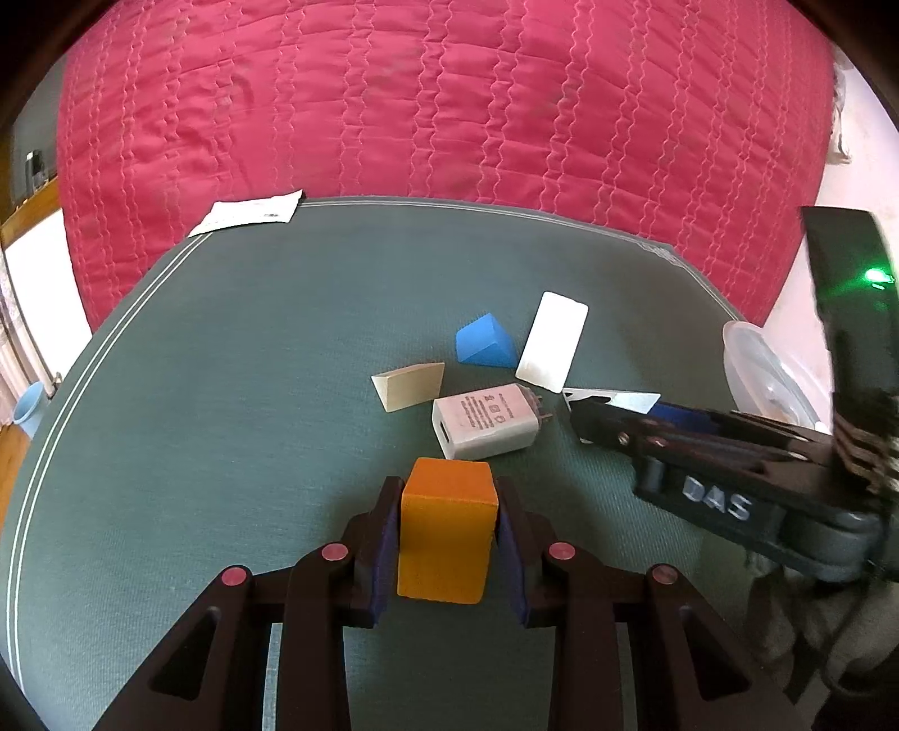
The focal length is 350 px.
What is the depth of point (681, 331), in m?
0.290
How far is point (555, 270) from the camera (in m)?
0.325
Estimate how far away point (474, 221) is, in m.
0.393
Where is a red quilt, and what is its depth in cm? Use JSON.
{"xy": [507, 130], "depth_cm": 38.3}
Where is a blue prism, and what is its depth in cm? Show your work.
Pixel: (482, 343)
Opposite edges: (455, 337), (512, 341)
Span in the image = sqrt((512 - 455)^2 + (341 - 337)^2) = 57 px
Physical span: about 3.6 cm
Distance from the camera = focal length * physical span / span in the image = 350 * 3.6 / 57 = 22.1 cm
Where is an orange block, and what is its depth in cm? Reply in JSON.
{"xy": [448, 511], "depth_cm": 10.1}
